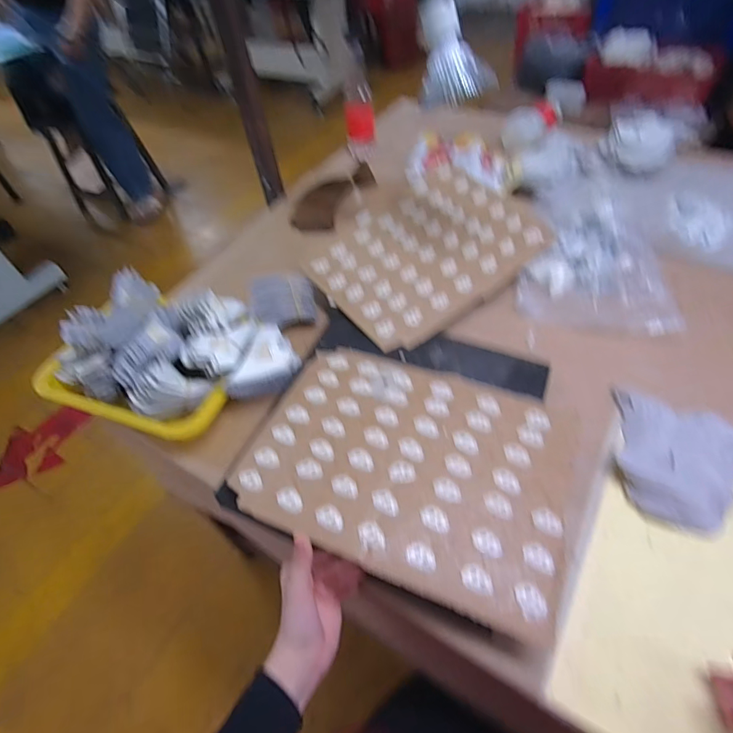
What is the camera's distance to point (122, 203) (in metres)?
2.013

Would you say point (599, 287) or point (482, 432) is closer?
point (482, 432)

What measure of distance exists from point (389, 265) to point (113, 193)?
1.892 meters

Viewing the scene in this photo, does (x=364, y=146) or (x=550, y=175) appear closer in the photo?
(x=550, y=175)

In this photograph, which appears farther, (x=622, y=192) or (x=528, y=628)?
(x=622, y=192)

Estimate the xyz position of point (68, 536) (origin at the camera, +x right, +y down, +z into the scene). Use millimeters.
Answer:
(-792, 450, 1173)

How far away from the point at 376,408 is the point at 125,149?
200.5cm

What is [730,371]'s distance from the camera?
0.540 metres

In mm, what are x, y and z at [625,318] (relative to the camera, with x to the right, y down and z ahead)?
(335, -62, 571)

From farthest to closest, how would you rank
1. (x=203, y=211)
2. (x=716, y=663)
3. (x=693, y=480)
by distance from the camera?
(x=203, y=211) > (x=693, y=480) > (x=716, y=663)

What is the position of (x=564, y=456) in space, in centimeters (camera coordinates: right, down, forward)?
(20.9, 9.5, 46.6)

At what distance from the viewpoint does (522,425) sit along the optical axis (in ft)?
1.586

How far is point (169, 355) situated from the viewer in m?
0.533

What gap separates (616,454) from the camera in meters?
0.473

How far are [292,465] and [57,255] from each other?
185.5 cm

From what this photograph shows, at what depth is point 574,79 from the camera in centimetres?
223.2

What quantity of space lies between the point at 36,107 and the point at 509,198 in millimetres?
2202

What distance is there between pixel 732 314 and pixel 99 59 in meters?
2.126

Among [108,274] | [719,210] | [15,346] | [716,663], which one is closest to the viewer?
[716,663]

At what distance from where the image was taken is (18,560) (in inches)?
44.64

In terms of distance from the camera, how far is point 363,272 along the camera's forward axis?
63.7 centimetres

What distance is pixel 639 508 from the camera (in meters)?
0.446

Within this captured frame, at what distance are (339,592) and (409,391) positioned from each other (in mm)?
226
